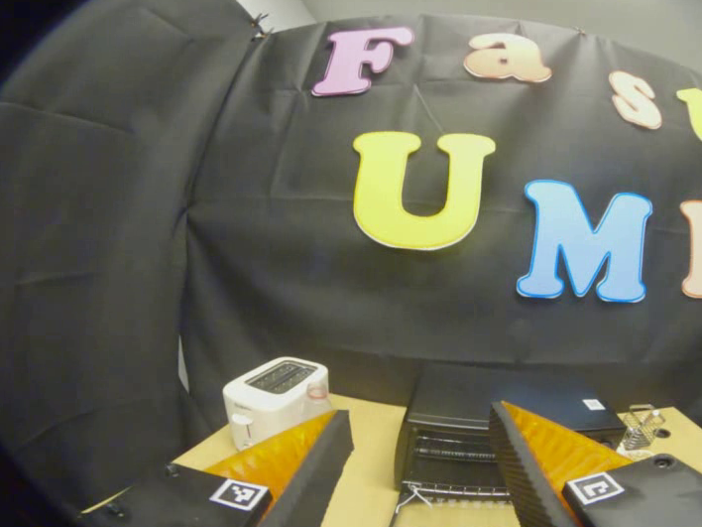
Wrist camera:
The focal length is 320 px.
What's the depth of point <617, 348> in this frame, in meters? 0.545 meters
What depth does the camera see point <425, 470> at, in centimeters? 41.3 centimeters
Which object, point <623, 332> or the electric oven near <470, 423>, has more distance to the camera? point <623, 332>
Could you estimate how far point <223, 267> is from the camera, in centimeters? 87.7 centimeters
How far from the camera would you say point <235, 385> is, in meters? 0.494 meters
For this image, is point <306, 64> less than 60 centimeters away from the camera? no
